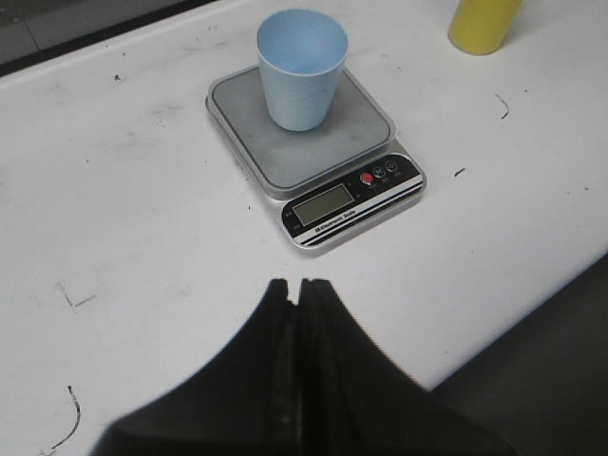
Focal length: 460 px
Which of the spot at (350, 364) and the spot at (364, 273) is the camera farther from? The spot at (364, 273)
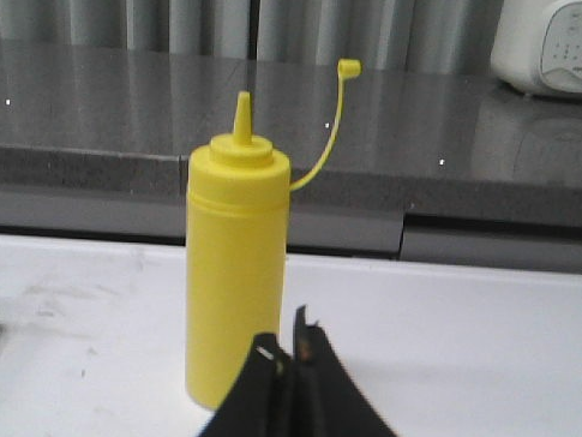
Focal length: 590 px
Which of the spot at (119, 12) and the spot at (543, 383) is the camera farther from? The spot at (119, 12)
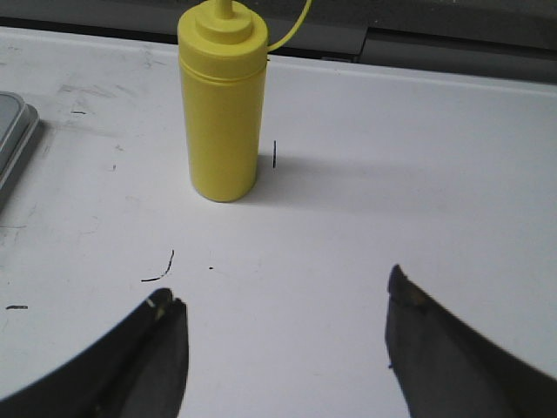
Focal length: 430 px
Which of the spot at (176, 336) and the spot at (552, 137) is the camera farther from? The spot at (552, 137)
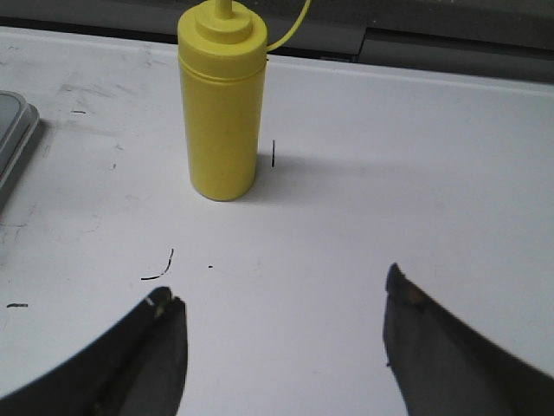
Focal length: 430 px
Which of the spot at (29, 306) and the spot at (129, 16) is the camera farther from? The spot at (129, 16)
